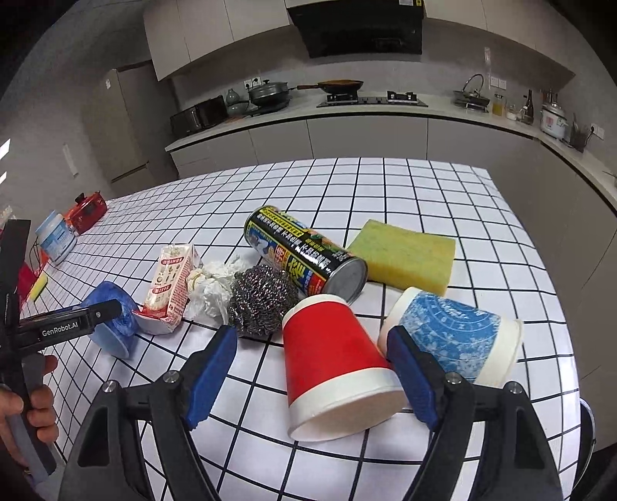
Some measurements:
What's the camera's distance to the spot at column 359, row 412? Measure in centimetres. Reply in plain English.
Answer:
About 9.9 cm from the camera.
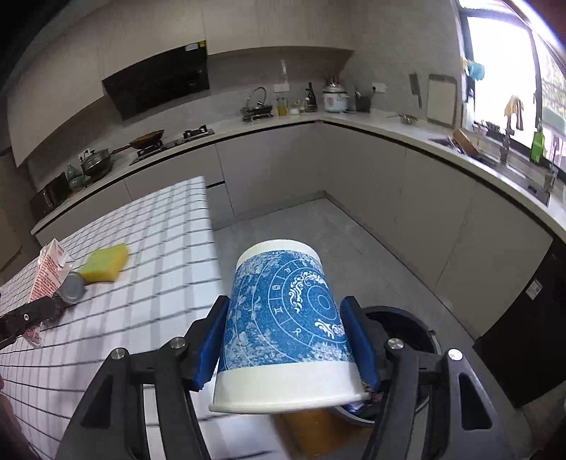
What's the camera's distance to the spot at column 249, row 229? Measure in centimetres. Reply in plain English.
Answer:
About 176.8 cm from the camera.
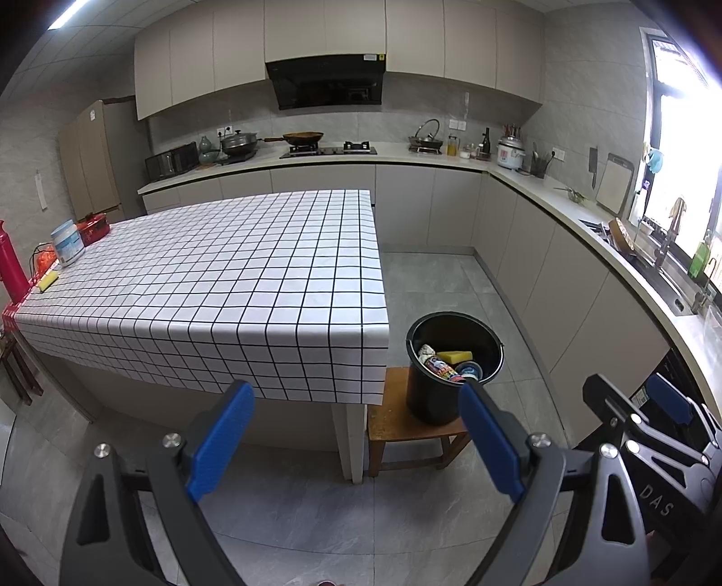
What's the camera's distance to the spot at column 484, row 427? Measure in centimetres. Reply in plain English.
Answer:
About 8.6 cm from the camera.
